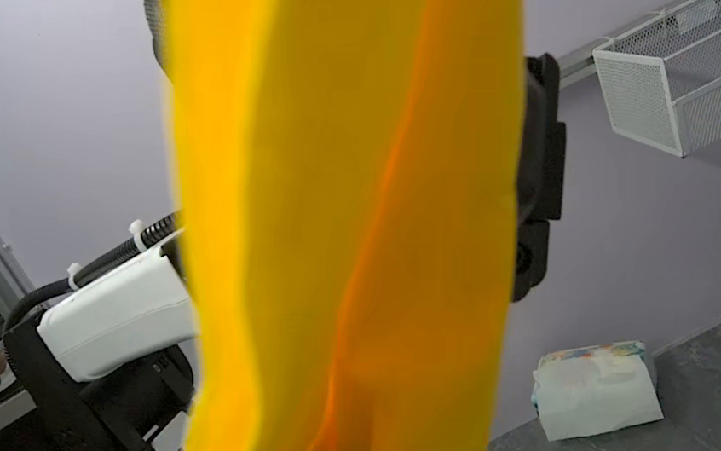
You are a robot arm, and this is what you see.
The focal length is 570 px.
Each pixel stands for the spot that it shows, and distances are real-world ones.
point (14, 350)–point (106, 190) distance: 0.320 m.
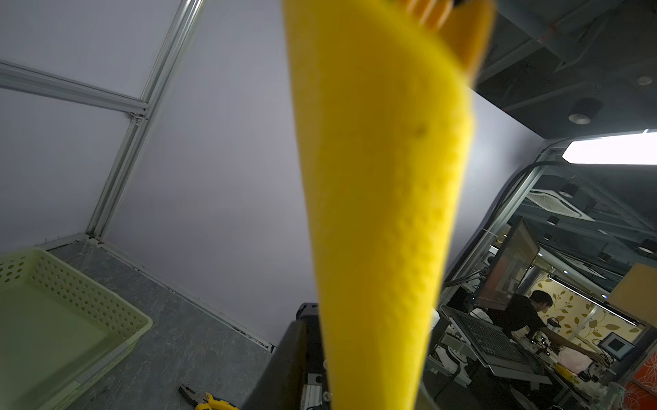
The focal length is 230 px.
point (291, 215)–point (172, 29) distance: 0.564 m.
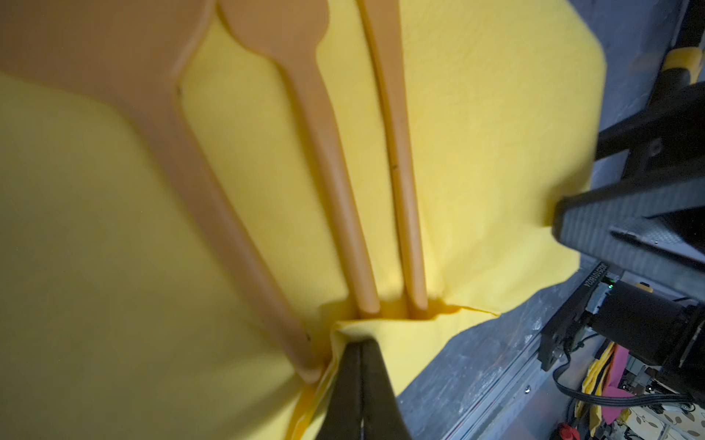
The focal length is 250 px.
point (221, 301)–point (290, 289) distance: 0.018 m.
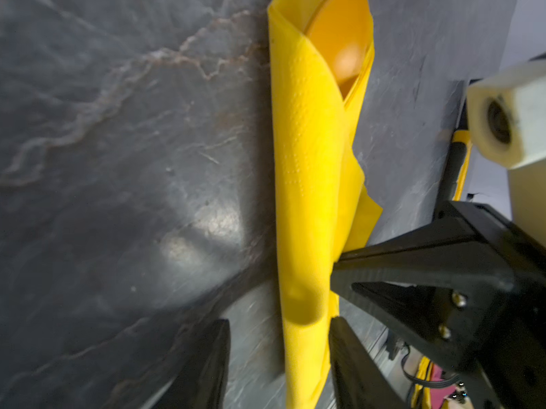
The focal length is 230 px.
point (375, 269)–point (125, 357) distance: 0.111 m.
